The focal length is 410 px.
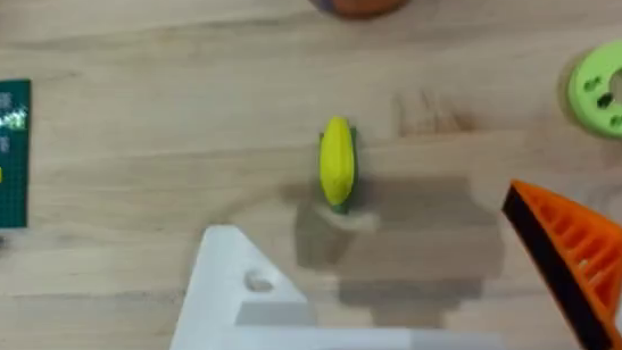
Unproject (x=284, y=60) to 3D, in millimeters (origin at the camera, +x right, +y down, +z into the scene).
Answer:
(-27, -117, 425)

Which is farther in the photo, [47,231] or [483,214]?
[47,231]

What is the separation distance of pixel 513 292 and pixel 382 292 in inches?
4.63

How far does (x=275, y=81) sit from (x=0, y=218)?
32.7 centimetres

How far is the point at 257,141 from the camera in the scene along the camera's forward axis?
41.8 centimetres

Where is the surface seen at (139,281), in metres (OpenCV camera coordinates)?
(-0.173, 0.108, 0.417)

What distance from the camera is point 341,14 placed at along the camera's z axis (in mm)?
422

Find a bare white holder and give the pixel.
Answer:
[240,303]

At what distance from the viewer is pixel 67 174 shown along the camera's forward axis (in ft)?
1.438

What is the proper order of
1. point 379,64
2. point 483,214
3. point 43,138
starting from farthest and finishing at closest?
point 43,138
point 379,64
point 483,214

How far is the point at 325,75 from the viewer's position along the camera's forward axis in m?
0.418

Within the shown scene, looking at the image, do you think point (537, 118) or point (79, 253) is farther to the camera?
point (79, 253)

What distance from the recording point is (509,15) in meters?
0.405

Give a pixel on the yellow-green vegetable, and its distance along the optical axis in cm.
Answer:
[338,160], 37.5 cm

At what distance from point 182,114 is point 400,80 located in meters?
0.225

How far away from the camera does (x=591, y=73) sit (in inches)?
14.55

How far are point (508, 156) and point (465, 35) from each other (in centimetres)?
12.5

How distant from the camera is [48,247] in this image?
17.01 inches

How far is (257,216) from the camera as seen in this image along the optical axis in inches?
16.14
